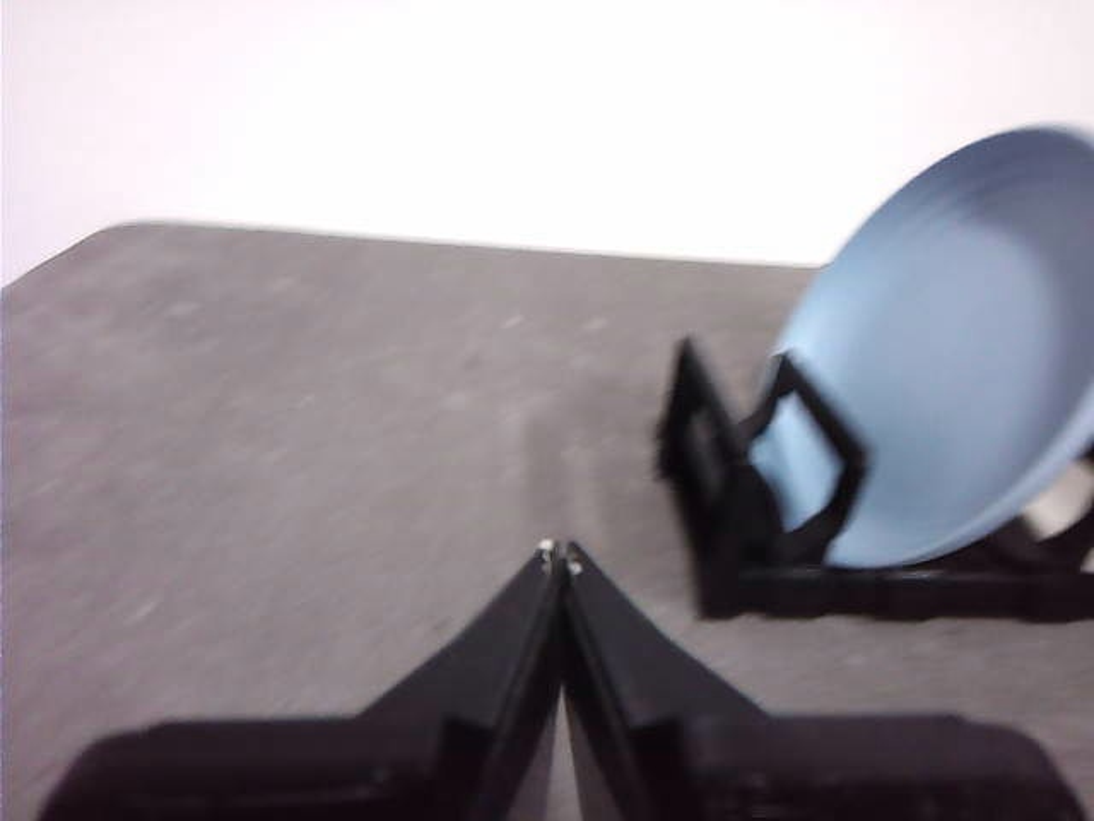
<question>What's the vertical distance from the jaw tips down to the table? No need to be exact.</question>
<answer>The tips are 14 cm up.</answer>
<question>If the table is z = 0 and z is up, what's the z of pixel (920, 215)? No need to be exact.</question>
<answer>Its height is 14 cm.</answer>
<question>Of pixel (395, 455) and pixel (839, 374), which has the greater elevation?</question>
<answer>Pixel (839, 374) is higher.</answer>
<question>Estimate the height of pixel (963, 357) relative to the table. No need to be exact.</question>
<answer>It's 10 cm up.</answer>
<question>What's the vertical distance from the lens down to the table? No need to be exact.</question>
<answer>It's 22 cm up.</answer>
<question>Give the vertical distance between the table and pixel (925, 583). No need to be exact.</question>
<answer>Its height is 2 cm.</answer>
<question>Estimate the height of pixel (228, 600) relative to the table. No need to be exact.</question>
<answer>Its height is 0 cm.</answer>
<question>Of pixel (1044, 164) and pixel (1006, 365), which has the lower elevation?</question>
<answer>It's pixel (1006, 365).</answer>
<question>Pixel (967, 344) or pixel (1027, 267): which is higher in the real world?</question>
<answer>It's pixel (1027, 267).</answer>
